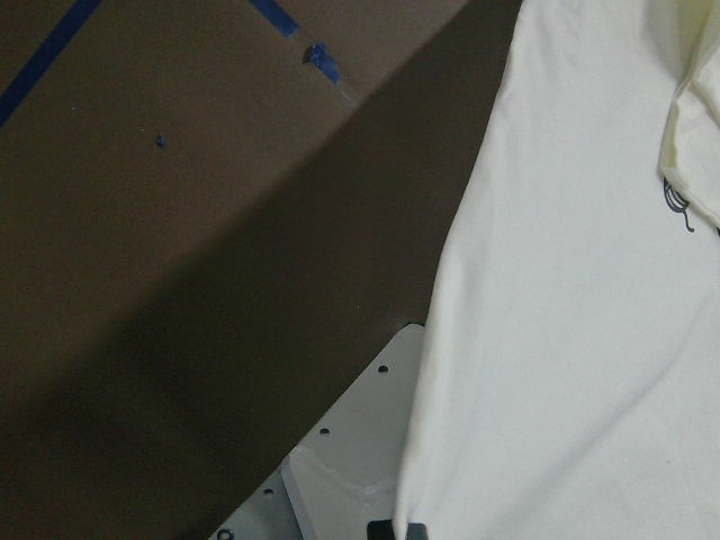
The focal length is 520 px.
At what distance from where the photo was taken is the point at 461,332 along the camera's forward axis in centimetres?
18.8

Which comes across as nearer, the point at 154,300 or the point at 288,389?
the point at 154,300

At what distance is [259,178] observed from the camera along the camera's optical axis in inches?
12.88

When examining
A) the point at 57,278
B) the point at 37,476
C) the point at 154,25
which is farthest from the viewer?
the point at 37,476

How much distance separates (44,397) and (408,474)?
11.51 inches

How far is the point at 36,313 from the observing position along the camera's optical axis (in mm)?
332

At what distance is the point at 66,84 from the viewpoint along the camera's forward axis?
0.302 meters

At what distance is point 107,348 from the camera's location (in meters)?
0.342

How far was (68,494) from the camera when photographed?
365 millimetres

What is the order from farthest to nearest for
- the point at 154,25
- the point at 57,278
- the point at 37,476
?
the point at 37,476 > the point at 57,278 > the point at 154,25

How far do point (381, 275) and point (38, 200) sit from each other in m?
0.216

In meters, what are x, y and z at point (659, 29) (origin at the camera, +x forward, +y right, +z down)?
(0.303, 0.174, -0.142)

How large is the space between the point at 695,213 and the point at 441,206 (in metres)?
0.151

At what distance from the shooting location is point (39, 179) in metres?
0.313

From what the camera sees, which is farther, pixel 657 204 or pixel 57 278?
pixel 57 278

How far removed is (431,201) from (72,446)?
294 millimetres

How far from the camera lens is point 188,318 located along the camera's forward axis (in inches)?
13.52

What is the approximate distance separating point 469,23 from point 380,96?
0.227 ft

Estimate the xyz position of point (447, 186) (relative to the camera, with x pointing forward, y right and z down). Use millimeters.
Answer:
(341, 56, -57)

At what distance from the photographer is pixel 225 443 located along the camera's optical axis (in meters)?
0.367

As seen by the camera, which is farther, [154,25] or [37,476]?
[37,476]

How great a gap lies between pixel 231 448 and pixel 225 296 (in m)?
0.111

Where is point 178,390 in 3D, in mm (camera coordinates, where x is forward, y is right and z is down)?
(355, -123, 80)
